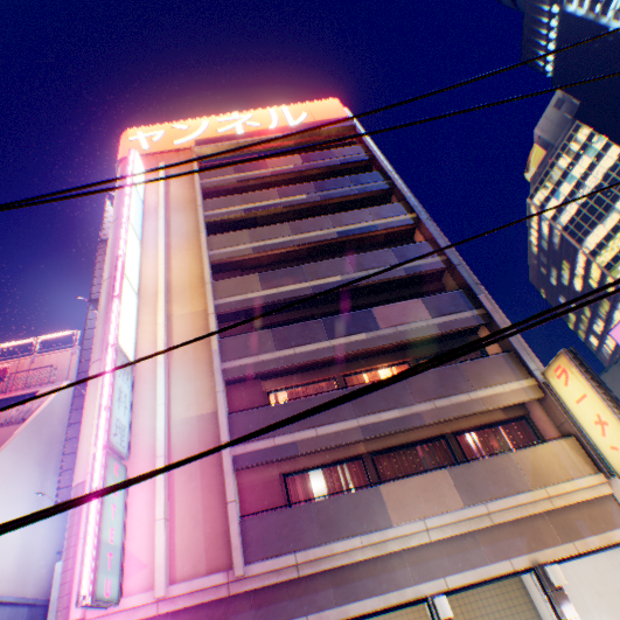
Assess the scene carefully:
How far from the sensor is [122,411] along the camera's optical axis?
435 inches

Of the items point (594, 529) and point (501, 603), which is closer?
point (594, 529)

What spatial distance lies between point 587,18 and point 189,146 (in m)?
54.3

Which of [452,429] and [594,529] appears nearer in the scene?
[594,529]

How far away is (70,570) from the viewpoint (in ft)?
30.3

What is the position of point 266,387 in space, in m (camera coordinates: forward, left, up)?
(14.04, 1.67, -2.93)

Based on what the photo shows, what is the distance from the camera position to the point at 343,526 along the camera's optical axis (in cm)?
976

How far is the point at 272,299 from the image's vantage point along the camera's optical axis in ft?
49.6

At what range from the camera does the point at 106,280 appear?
16.4 metres

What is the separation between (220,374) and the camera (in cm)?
1269

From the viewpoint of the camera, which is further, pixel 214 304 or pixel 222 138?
pixel 222 138

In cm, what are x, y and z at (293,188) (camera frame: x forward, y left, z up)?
(2038, 92, 653)

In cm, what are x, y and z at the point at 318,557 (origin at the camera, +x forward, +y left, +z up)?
(929, -20, -630)

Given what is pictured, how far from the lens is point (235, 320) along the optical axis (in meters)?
16.1

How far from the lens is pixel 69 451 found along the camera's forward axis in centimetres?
1287

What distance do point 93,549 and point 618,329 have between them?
24855 mm

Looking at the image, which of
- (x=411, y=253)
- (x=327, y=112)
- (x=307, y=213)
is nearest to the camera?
(x=411, y=253)

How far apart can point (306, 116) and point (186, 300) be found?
17266 mm

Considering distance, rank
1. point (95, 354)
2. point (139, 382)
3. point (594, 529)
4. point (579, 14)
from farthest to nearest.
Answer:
point (579, 14) > point (95, 354) > point (139, 382) > point (594, 529)

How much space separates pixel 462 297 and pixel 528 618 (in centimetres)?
1267

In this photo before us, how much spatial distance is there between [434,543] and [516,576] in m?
9.01

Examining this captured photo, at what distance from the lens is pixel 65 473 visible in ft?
40.6

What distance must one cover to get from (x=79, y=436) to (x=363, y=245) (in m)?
14.8
